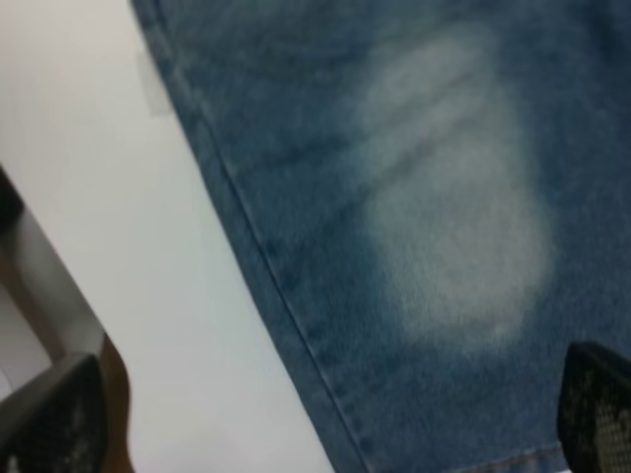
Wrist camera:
the depth at the surface at 117,276?
Options: 534 mm | 949 mm | 1684 mm | 301 mm
301 mm
Compute the depth of the surface at 477,446 in camera coordinates.
Options: 161 mm | 340 mm
340 mm
What's the depth to the surface at 351,81?
Options: 162 mm | 307 mm
307 mm
